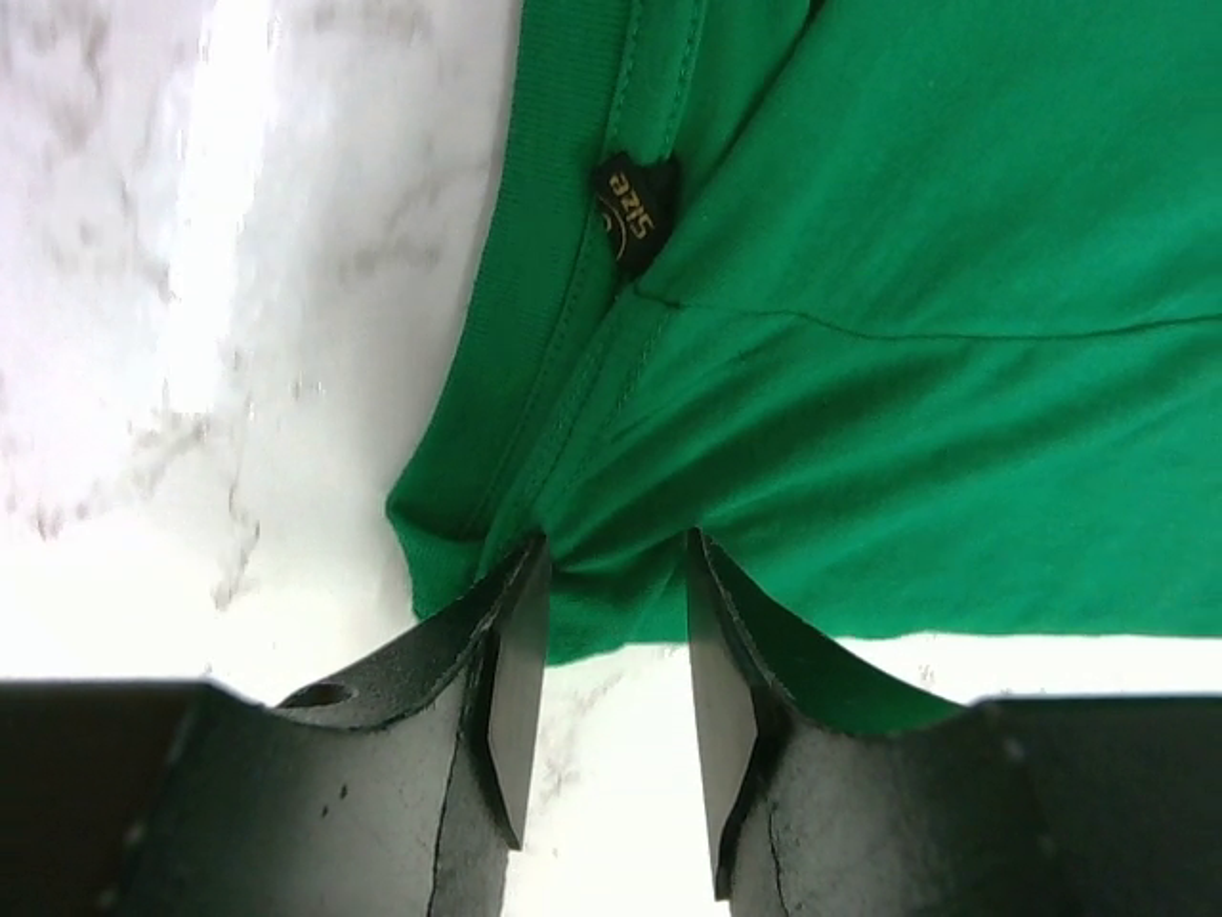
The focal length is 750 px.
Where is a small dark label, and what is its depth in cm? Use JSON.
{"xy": [634, 191], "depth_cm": 11.8}
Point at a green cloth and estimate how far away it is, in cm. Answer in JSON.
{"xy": [909, 362], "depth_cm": 15.0}
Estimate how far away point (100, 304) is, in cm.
11.3
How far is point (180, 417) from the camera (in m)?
0.12
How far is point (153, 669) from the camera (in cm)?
14.6
